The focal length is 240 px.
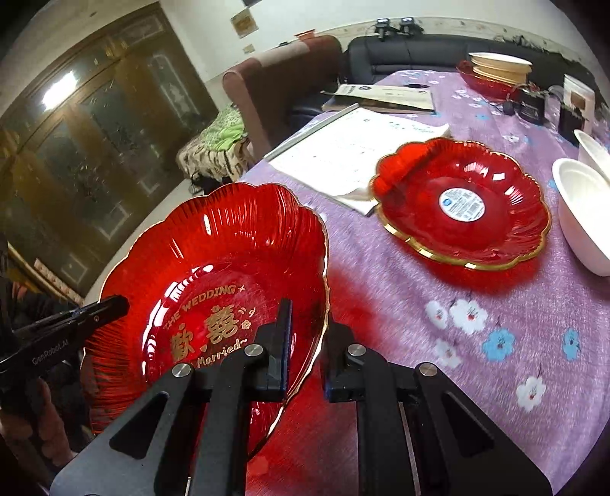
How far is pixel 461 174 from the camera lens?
184 mm

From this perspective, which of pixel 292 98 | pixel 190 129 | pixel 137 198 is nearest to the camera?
pixel 292 98

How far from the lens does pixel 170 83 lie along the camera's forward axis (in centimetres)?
203.9

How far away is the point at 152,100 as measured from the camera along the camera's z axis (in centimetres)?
197.4

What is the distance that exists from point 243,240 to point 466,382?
183 mm

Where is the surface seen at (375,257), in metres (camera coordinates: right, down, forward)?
(0.053, 0.006, 0.164)

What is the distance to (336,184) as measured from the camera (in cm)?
23.1

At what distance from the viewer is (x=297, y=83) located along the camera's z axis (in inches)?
45.76

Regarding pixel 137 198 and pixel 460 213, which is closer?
pixel 460 213

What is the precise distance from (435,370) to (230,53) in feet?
9.71

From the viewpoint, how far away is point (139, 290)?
0.17 m

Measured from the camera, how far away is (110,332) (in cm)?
13.7

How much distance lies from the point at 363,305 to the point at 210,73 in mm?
3336

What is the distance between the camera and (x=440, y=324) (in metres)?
0.12

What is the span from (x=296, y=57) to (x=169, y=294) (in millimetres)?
1488

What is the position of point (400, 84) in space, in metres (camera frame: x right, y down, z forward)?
(0.227, -0.377, 0.404)

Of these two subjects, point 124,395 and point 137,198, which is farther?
point 137,198
